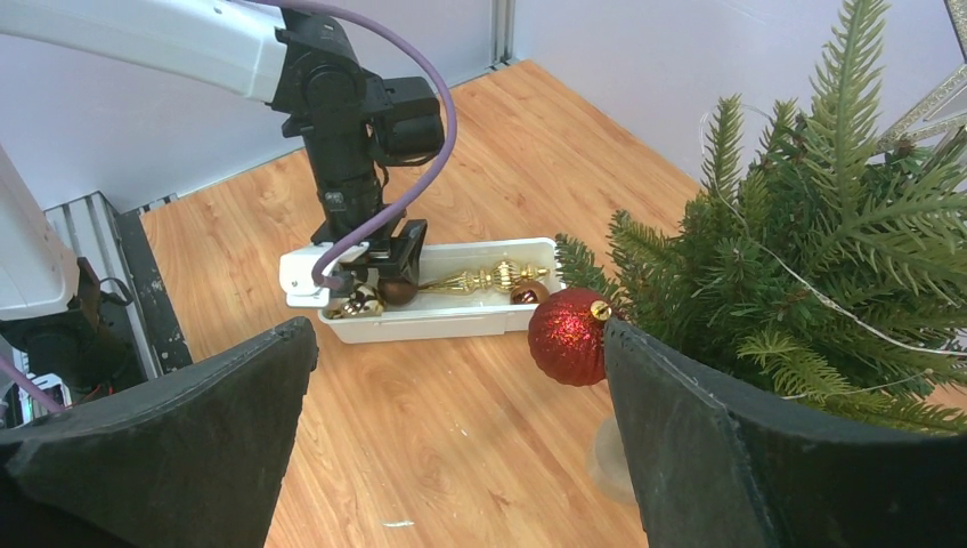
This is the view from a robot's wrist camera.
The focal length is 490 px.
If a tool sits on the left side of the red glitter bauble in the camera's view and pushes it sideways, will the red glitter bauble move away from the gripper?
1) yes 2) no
1
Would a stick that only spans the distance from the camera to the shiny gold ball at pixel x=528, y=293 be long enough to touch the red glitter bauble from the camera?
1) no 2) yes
2
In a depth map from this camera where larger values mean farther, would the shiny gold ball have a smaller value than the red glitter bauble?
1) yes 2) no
2
